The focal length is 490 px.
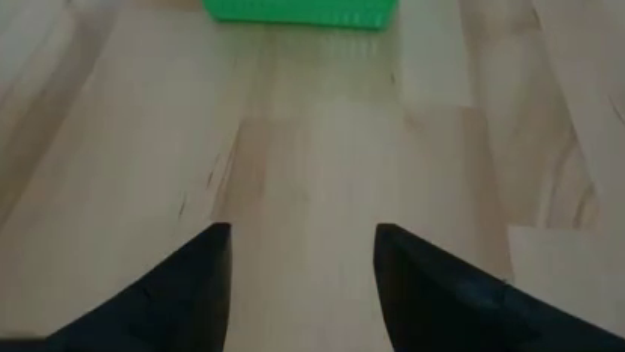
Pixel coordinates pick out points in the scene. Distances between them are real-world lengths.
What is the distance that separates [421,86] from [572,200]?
0.10m

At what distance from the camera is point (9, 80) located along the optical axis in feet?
0.98

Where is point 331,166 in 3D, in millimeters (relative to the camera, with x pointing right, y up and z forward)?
(9, 5, 260)

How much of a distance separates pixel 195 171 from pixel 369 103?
108mm

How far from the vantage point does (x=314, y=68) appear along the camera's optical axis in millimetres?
307

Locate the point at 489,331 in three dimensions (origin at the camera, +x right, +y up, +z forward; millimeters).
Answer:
(23, -20, 66)

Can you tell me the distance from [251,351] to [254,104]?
14.3 centimetres

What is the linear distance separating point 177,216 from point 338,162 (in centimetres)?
8.8

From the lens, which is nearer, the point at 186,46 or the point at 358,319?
the point at 358,319

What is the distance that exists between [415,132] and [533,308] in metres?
0.21

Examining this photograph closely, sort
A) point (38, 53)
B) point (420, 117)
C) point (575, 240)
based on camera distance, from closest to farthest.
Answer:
1. point (575, 240)
2. point (420, 117)
3. point (38, 53)

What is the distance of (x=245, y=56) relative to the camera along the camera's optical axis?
12.33 inches

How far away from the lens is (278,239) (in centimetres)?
23.3

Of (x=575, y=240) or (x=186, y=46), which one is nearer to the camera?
(x=575, y=240)

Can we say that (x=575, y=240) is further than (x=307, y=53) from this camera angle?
No

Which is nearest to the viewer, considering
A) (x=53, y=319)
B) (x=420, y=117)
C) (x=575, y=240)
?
(x=53, y=319)

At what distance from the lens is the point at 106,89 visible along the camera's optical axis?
29.3 centimetres

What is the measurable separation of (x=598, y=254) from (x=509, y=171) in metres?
0.06

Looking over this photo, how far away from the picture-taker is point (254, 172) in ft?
0.84

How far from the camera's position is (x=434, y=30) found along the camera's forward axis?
13.02 inches

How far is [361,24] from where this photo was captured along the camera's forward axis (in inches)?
12.88

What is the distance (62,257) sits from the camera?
0.22m

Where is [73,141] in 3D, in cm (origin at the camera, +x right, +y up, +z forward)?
(-13.7, 2.0, 26.7)
